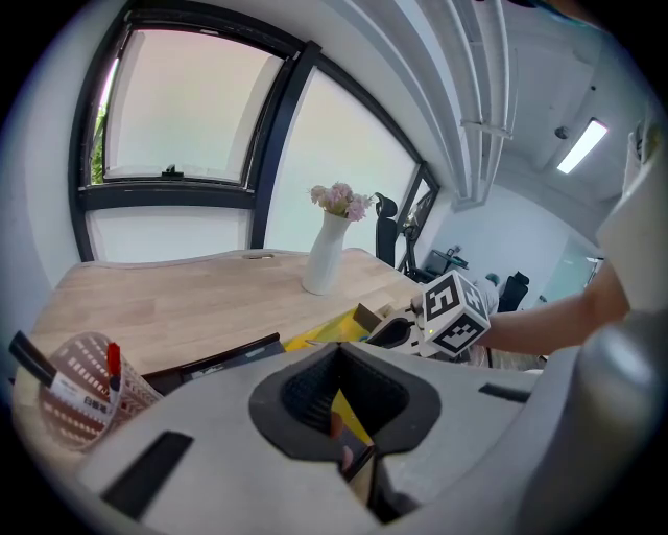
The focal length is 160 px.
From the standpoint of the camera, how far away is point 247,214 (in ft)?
2.58

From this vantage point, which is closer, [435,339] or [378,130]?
[435,339]

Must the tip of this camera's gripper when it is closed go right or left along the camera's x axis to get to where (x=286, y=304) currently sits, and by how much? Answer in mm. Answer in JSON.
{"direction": "left", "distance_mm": 134}

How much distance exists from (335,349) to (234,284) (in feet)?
1.31

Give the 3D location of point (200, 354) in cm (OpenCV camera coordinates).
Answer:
(-23.3, 15.4, 20.3)

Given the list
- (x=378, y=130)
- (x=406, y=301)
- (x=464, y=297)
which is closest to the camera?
(x=464, y=297)

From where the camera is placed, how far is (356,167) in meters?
1.12

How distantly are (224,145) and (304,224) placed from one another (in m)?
0.69

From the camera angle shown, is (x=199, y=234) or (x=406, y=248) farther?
(x=406, y=248)

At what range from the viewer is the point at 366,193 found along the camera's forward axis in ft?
4.42

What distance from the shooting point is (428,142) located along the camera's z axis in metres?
1.12

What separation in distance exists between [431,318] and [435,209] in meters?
2.92

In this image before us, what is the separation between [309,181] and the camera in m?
0.94

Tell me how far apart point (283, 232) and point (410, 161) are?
1.65 metres

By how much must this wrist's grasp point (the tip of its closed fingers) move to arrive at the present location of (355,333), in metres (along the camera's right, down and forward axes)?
(0.042, 0.115, 0.263)

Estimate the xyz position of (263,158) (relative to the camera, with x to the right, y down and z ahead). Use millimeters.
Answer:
(-341, -515, 626)

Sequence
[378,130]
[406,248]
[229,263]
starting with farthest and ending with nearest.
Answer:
[406,248], [378,130], [229,263]

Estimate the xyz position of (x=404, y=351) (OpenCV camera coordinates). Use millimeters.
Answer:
(102, 126, 206)

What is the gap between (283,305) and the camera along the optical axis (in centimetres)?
38.5

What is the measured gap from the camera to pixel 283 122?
1.879ft

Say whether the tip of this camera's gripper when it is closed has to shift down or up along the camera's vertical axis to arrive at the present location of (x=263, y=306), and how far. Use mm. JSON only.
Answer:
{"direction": "down", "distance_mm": 45}

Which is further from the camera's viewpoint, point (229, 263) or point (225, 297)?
point (229, 263)

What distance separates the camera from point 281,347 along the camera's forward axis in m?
0.22

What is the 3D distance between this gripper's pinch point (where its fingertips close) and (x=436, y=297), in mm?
149

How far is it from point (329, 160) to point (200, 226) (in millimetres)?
879

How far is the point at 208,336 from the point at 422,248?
9.813 feet

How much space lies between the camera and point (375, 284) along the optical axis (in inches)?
25.61
